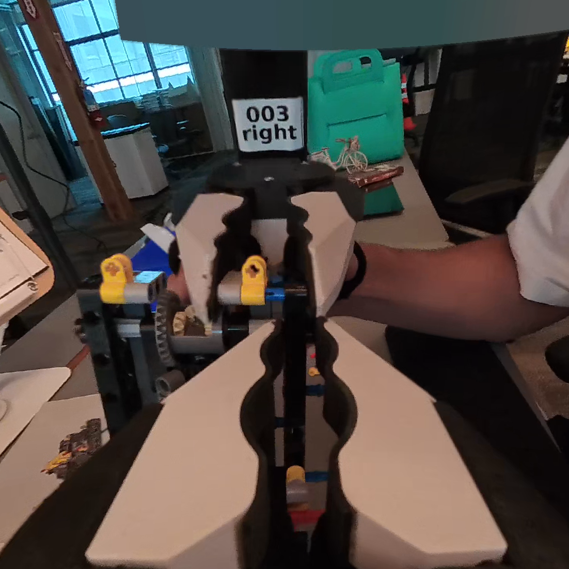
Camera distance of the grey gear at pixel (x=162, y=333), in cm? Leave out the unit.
14.5
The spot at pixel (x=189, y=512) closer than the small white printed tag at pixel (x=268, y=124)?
Yep
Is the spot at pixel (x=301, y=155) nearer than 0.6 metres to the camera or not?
Yep
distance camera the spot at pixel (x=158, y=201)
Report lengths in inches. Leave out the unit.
203.3
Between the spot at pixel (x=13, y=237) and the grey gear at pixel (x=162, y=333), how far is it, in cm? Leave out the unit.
52.4
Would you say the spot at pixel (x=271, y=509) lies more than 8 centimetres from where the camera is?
Yep
